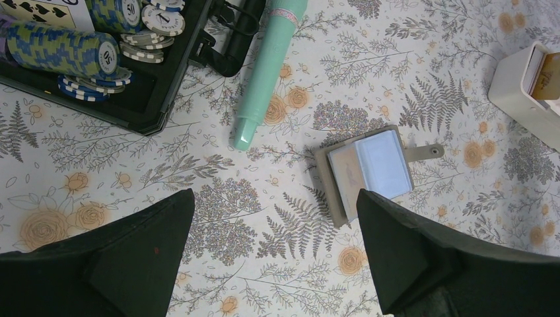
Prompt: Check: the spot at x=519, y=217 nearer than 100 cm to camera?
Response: yes

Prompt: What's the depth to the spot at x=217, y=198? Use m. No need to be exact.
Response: 0.34 m

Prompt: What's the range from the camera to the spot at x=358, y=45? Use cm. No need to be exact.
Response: 42 cm

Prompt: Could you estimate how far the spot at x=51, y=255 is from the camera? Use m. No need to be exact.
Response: 0.06 m

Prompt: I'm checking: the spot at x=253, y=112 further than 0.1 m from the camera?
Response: yes

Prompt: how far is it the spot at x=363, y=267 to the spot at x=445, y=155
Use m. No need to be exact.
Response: 0.23 m

